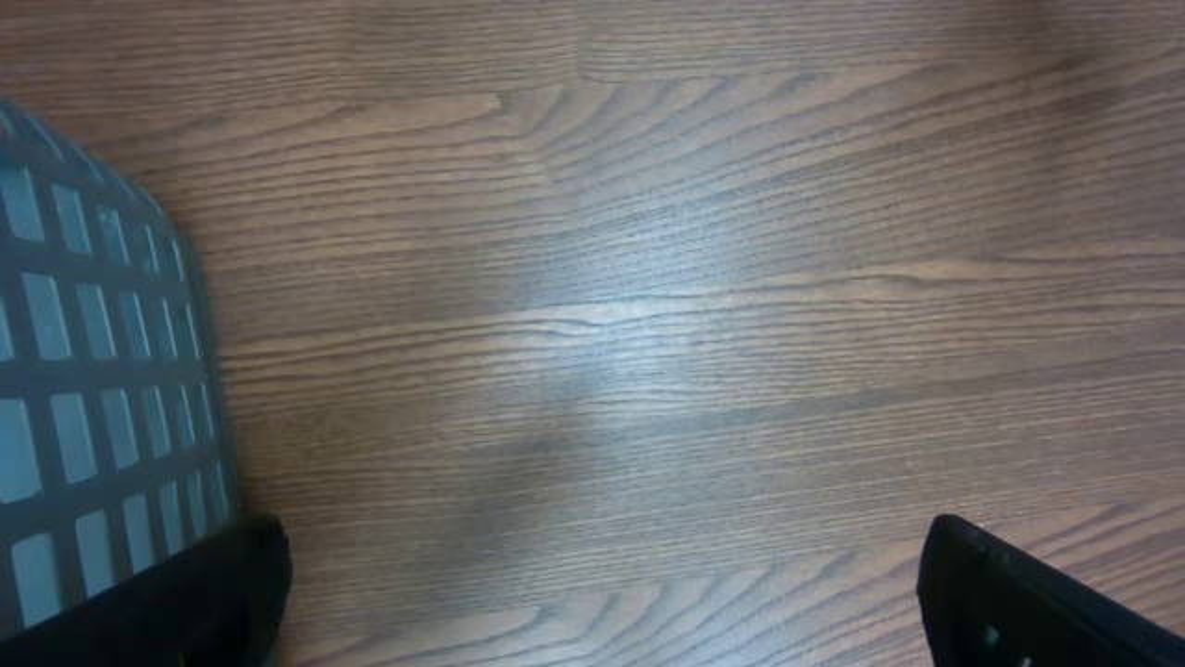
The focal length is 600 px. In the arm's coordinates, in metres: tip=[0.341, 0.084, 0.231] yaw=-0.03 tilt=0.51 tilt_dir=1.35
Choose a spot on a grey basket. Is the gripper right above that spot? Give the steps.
Grey basket: at (121, 490)
Spot straight below the gripper: (544, 416)
Gap right in the image ≈ -0.143 m
Gap up in the image ≈ -0.014 m
Image right, in the arm's axes = (cos(yaw), sin(yaw)) = (cos(-0.03), sin(-0.03)) = (1.000, -0.030)
Image up, in the arm's axes = (-sin(yaw), cos(yaw)) = (0.030, 1.000)
Move = gap right · image right + gap up · image up = -0.143 · (1.000, -0.030) + (-0.014) · (0.030, 1.000) = (-0.143, -0.010) m
New position = tip + move = (0.341, 0.084) + (-0.143, -0.010) = (0.198, 0.074) m
Distance to move = √((-0.143)² + (-0.010)²) = 0.143 m
Lined up (within 0.02 m)? 0.143 ≥ 0.02, so no
